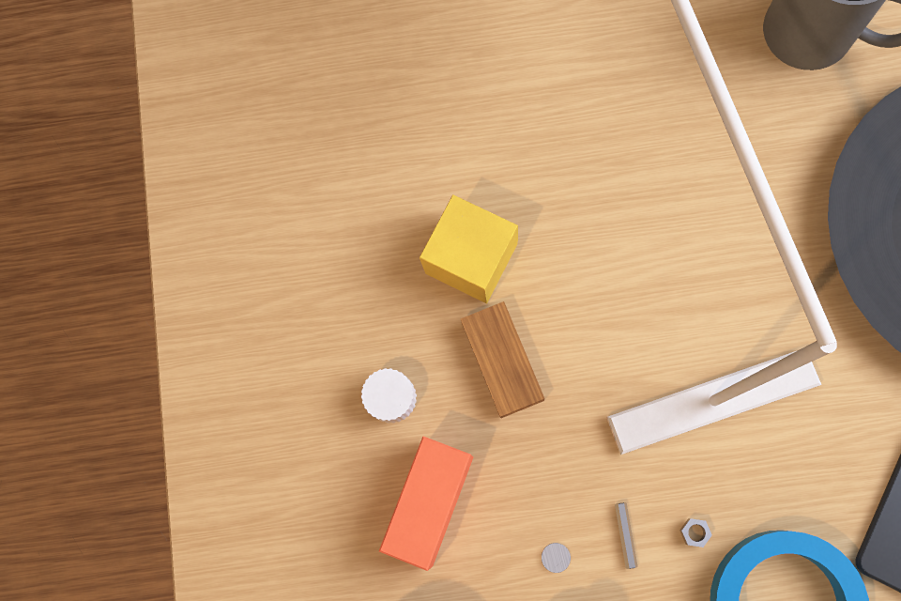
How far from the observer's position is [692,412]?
73.7 cm

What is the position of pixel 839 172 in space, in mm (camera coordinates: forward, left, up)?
(754, -301, 99)

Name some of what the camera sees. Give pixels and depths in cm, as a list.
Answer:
- coin [556, 558]: 73.2 cm
- block [502, 360]: 74.7 cm

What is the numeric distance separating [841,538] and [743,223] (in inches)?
9.82

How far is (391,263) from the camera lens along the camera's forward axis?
78.8cm

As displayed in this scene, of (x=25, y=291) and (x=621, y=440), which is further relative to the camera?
(x=25, y=291)

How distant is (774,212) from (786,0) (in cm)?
33.5

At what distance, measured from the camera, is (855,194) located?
2.485 ft

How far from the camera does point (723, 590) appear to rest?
69.9 centimetres

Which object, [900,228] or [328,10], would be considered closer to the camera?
[900,228]

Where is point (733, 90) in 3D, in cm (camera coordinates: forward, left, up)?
(79.8, -23.2, 17.2)

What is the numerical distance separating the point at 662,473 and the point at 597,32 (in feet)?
1.199

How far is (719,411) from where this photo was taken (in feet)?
2.413

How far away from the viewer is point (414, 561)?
2.270ft

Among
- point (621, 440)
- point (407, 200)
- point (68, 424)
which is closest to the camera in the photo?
point (621, 440)

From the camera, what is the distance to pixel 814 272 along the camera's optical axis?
764 millimetres

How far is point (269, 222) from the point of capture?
31.55 inches

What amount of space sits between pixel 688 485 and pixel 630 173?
0.821ft
